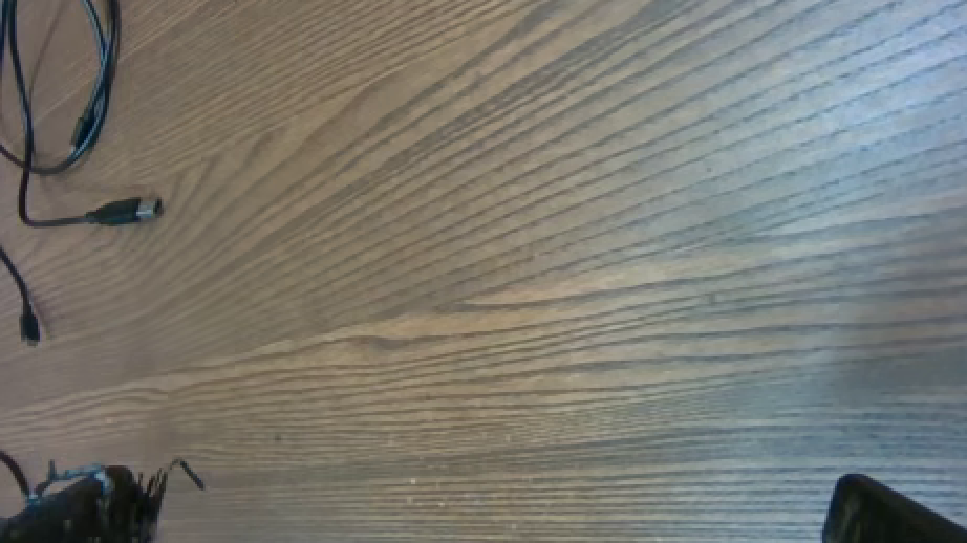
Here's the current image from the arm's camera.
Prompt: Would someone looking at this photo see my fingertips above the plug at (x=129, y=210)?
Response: No

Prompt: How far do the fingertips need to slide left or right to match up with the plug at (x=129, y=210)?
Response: 24.3 cm left

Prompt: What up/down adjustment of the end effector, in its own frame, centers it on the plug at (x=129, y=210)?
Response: 8.5 cm down

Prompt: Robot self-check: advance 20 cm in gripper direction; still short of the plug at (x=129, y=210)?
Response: Yes

